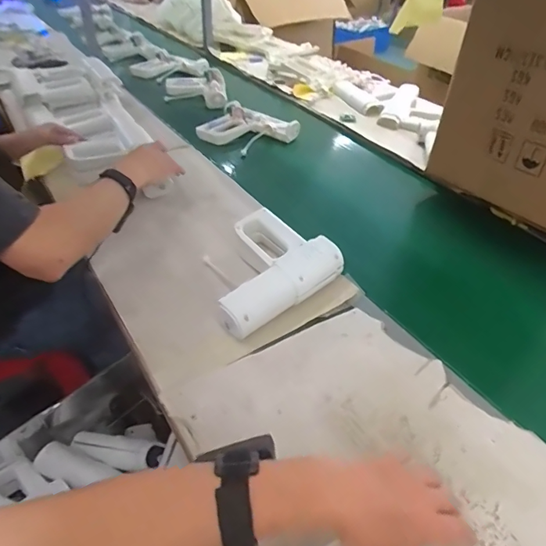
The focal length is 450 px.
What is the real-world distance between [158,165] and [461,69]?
0.62 metres

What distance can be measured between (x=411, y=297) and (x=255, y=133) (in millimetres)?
622

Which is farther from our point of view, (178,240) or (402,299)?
(402,299)

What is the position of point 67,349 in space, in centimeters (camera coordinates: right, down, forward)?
(-47.7, 17.9, 104.4)

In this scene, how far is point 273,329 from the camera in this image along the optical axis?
2.183ft

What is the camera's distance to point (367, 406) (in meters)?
0.56

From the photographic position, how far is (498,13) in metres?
0.74

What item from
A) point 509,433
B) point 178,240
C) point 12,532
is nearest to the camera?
point 12,532

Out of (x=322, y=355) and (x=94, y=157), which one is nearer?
(x=322, y=355)

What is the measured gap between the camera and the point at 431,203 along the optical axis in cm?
108.7

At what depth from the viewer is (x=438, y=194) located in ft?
3.50

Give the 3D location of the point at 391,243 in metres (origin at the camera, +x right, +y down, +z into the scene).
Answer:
(0.326, -0.082, 1.238)

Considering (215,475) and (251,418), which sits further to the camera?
(251,418)

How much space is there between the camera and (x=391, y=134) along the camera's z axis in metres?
1.24

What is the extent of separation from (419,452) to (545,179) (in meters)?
0.53

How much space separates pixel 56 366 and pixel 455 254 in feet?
3.51

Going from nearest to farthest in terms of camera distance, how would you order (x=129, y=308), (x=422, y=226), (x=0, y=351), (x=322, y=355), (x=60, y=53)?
(x=322, y=355)
(x=129, y=308)
(x=0, y=351)
(x=422, y=226)
(x=60, y=53)

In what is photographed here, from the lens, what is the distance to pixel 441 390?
0.57 metres

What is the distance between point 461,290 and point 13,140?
113.8 centimetres

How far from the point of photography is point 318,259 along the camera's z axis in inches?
27.02

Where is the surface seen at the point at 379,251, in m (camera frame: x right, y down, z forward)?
(0.298, -0.061, 1.264)

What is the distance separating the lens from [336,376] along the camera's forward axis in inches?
23.11

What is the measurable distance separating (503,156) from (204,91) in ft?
3.15
